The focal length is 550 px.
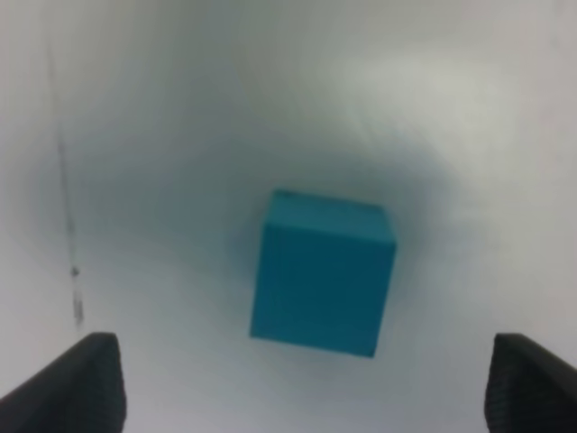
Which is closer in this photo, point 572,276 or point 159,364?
point 572,276

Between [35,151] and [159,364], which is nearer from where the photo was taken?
[35,151]

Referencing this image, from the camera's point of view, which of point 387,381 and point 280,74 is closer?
point 280,74

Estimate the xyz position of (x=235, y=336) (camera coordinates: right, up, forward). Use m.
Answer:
(-0.023, -0.054, 0.244)

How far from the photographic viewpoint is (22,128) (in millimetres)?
222

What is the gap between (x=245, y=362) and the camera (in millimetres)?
248

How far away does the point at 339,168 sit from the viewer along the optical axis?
0.225 metres

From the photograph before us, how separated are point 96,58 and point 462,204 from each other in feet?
0.511

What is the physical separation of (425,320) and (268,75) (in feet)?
0.404

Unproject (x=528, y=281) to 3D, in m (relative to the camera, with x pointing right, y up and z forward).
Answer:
(0.101, -0.029, 0.232)

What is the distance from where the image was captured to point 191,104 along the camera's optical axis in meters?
0.218

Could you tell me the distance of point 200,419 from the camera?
0.260m

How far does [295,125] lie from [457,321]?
109 millimetres

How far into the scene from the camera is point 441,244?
0.231m

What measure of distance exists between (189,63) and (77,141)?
0.056m

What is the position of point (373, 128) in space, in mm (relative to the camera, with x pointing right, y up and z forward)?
(35, 34, 220)

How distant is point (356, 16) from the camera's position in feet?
0.682

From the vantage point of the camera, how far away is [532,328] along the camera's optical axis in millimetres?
238

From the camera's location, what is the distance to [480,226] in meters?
0.228

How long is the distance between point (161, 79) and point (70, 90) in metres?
0.036

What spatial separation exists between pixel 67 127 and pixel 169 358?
110 mm
